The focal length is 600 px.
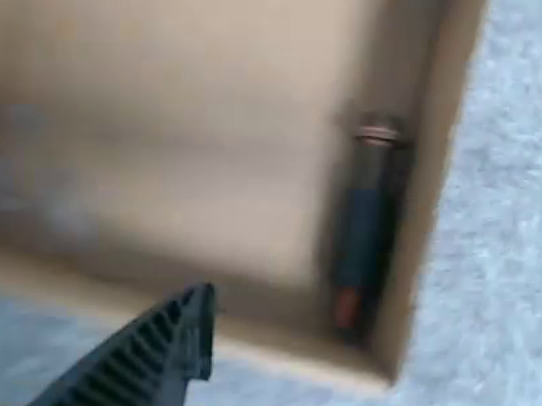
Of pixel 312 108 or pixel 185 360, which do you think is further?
pixel 312 108

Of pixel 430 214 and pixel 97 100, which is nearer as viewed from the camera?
pixel 430 214

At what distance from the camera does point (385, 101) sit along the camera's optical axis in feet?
0.70

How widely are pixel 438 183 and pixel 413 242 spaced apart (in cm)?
2.1

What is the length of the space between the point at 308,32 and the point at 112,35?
71mm

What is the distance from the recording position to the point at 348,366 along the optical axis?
0.17 metres

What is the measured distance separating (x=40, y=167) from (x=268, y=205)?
0.270 feet

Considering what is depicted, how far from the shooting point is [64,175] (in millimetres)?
213

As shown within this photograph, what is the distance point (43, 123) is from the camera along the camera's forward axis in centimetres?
21.4

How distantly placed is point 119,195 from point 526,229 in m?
0.14

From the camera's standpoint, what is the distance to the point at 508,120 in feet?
0.71

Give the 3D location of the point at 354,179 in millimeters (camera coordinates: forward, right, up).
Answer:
(209, 29, 8)

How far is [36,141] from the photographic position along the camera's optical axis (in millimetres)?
214

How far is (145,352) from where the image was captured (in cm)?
10.3

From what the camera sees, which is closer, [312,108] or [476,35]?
[476,35]

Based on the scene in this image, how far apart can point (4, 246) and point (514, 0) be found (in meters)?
0.20

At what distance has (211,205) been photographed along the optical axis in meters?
0.21

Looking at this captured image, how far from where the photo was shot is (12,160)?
8.40 inches

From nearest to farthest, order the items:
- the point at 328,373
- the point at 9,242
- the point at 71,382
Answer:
the point at 71,382
the point at 328,373
the point at 9,242

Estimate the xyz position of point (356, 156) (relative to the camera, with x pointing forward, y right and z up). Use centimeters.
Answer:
(21.3, 3.0, 1.7)

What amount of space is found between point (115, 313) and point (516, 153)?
148 millimetres

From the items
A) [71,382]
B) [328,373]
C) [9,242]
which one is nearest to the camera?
[71,382]

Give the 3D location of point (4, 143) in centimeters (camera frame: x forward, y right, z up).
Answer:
(21.3, -9.5, 2.1)
